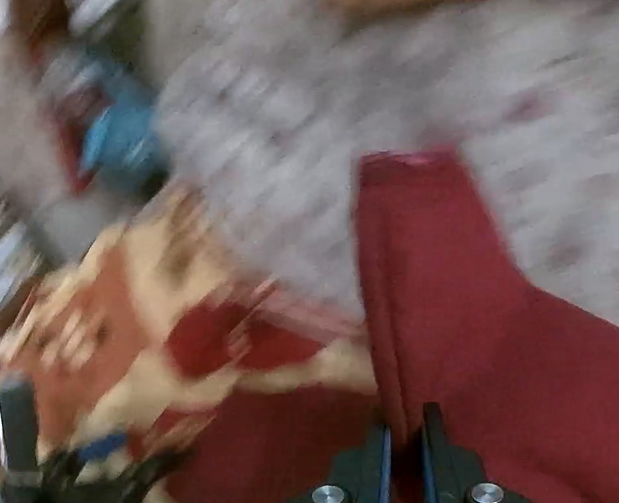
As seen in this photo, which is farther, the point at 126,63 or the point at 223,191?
the point at 126,63

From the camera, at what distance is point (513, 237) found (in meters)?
0.280

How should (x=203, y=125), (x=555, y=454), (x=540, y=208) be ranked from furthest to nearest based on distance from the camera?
(x=203, y=125) > (x=540, y=208) > (x=555, y=454)

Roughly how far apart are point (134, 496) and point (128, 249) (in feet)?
1.541

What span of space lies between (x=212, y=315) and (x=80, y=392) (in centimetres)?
21.7

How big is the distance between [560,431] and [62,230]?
1.660 m

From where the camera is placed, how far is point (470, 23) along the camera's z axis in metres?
0.280

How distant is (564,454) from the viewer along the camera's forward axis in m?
0.123

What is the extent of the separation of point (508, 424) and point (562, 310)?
0.080m

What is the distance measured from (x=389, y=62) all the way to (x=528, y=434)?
34.1cm

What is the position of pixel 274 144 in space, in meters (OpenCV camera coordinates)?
(-0.051, -0.144, 0.534)

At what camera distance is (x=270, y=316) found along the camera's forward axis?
494 mm

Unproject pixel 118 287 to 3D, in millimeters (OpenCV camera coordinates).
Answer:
(-289, 43, 559)

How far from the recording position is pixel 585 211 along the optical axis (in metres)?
0.236

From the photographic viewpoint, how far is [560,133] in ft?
0.801

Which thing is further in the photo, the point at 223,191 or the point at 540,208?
the point at 223,191

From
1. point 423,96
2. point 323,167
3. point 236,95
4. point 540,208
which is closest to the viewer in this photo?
point 540,208

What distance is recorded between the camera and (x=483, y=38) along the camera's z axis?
0.274m

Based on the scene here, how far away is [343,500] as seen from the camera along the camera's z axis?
0.221ft

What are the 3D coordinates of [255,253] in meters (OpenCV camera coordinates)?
(-0.073, 0.002, 0.552)

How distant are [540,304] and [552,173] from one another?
0.119 meters

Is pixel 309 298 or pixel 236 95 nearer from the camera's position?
pixel 309 298

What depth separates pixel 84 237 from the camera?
1.399m
